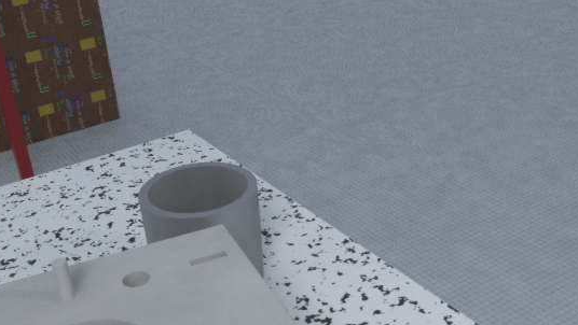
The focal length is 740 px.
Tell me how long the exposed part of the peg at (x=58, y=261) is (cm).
1.8 cm
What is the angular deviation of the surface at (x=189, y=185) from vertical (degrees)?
1 deg
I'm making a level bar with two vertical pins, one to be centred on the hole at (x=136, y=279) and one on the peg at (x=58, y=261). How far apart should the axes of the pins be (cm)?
2.9 cm
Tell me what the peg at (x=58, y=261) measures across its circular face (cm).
0.6 cm
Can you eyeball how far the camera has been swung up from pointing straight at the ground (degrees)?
64 deg
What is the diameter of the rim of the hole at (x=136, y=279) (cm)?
1.2 cm
